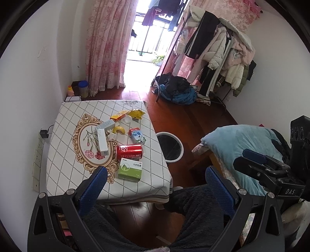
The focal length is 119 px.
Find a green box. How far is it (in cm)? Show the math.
Pixel: (130, 169)
Endpoints: (118, 167), (141, 173)
Size in pixels = sqrt((141 - 118)^2 + (173 - 167)^2) = 24 px
True size: about 8.8 cm
Distance = focal length * true size / size in pixels = 119 * 8.8 / 24 = 43.6 cm
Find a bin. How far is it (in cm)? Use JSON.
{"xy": [170, 147], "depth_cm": 94.7}
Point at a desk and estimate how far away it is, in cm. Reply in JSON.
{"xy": [64, 155], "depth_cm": 40.2}
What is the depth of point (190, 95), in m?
1.576
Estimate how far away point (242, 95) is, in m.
1.649
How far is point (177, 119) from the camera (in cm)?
147.1
